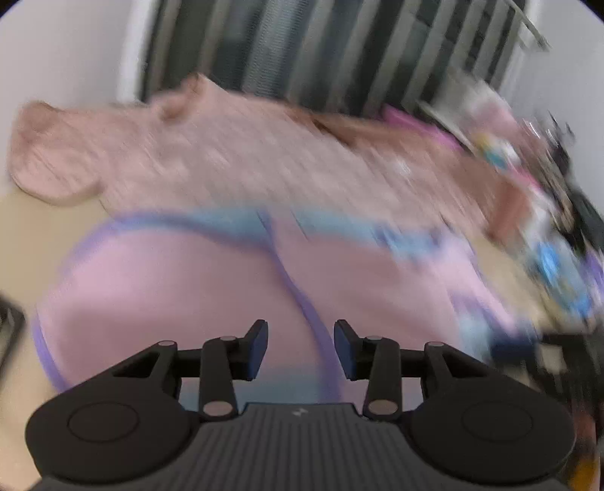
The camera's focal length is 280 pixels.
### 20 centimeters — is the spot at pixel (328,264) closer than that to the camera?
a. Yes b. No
b

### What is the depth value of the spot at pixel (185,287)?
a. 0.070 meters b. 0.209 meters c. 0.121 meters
b

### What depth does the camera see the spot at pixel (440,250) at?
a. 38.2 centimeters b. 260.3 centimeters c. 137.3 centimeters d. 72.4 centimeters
a

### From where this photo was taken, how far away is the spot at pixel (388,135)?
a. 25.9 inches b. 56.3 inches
a

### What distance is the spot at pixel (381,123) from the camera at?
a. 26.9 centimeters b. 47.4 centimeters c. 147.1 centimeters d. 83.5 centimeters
d

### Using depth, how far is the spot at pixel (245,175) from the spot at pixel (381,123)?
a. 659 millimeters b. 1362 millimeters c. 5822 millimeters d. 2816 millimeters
a

